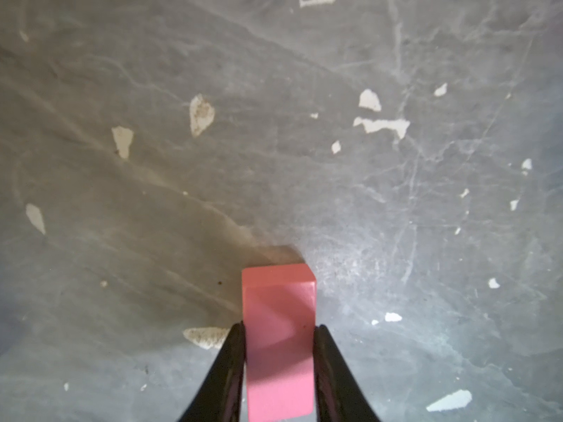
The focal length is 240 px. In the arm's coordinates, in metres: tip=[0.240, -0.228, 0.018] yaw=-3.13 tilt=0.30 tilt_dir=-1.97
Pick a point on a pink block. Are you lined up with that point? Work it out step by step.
Pink block: pixel (278, 287)
Spot straight below the gripper: (275, 337)
Offset right in the image: about 0.001 m
Offset up in the image: about 0.022 m
Image right, in the arm's axes = (cos(yaw), sin(yaw)) = (cos(-3.13), sin(-3.13)) = (-1.000, -0.012)
Image up, in the arm's axes = (-sin(yaw), cos(yaw)) = (0.012, -1.000)
Move = offset right * image right + offset up * image up = 0.001 * (-1.000, -0.012) + 0.022 * (0.012, -1.000) = (-0.001, -0.022) m
Target = tip + move = (0.240, -0.228) + (-0.001, -0.022) = (0.239, -0.250) m
Length of the move = sqrt((-0.001)^2 + (-0.022)^2) = 0.022 m
Lined up (within 0.02 m)? 0.022 >= 0.02, so no
